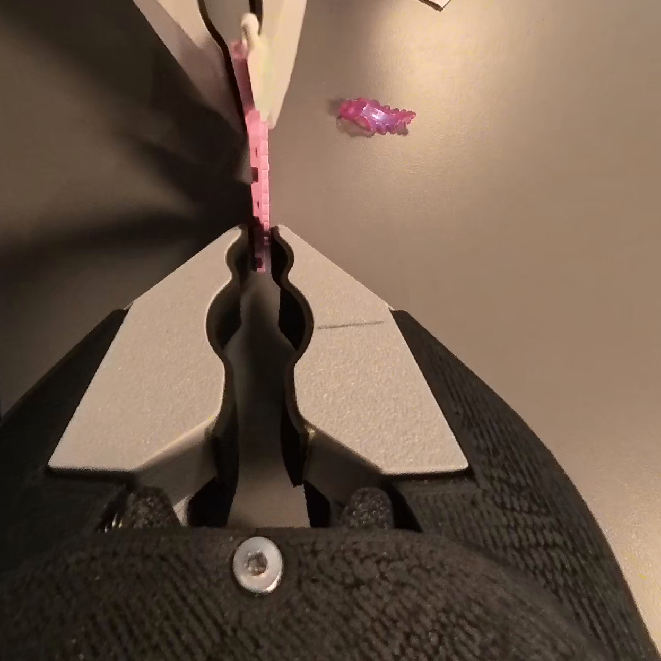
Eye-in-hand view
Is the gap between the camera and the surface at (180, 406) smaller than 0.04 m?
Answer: no
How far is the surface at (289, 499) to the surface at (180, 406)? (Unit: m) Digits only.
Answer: 0.077
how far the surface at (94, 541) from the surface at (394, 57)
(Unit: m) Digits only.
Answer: 0.187
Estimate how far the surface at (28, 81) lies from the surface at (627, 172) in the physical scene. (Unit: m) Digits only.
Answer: 0.238
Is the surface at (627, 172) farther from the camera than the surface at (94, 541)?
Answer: yes
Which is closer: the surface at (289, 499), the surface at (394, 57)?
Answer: surface at (289, 499)
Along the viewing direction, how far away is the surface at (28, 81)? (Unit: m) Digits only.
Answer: 0.149
